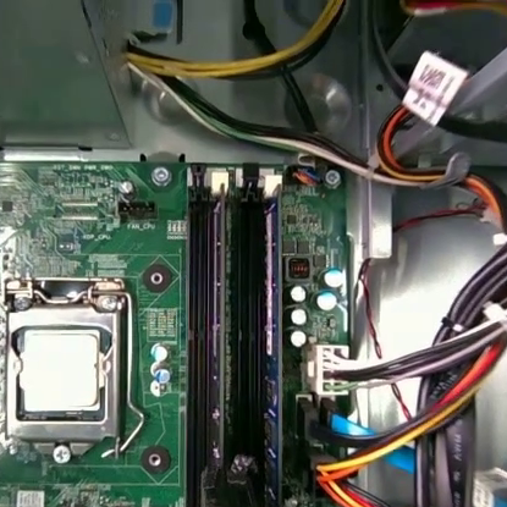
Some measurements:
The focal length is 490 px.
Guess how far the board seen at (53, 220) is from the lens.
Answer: 204 millimetres
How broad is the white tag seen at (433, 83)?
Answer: 13 millimetres
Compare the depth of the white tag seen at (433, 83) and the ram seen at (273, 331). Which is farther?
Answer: the ram
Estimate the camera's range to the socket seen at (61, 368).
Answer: 196 millimetres
